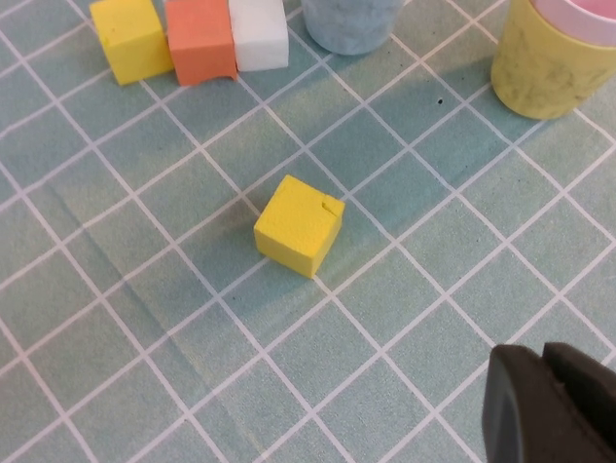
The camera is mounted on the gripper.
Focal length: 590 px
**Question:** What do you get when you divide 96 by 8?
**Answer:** Dividing 96 by 8 gives 12.

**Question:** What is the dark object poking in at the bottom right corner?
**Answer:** Probably part of the gripper

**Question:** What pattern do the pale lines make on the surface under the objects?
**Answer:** The pale lines form a grid of squares.

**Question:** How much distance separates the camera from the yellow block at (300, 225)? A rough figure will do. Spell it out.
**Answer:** three hundred eleven millimetres

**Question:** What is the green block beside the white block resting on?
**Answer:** That block is red-orange, not green; it rests on a gridded surface.

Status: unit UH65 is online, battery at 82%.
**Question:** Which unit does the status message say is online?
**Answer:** The status message says unit UH65 is online.

